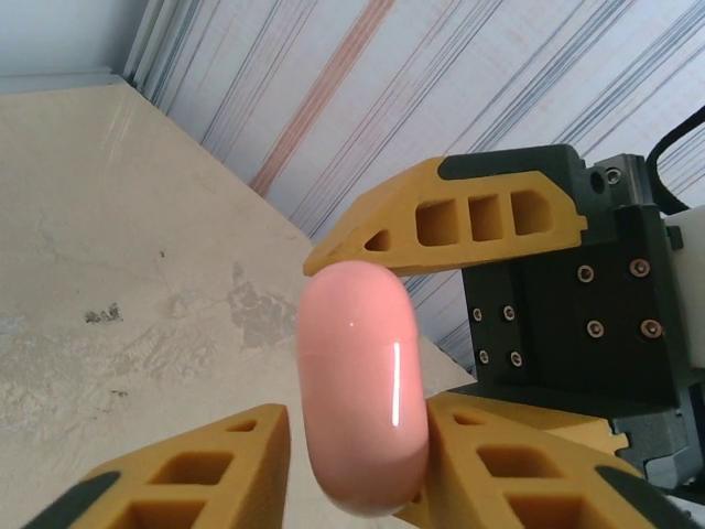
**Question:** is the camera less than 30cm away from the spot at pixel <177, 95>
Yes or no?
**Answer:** no

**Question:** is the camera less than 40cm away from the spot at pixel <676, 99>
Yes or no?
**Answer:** no

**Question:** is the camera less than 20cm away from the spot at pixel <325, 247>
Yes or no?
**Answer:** yes

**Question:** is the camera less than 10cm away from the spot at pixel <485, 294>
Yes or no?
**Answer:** no

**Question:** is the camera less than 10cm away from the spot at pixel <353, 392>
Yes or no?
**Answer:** yes

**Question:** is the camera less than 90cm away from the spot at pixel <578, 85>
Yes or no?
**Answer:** yes

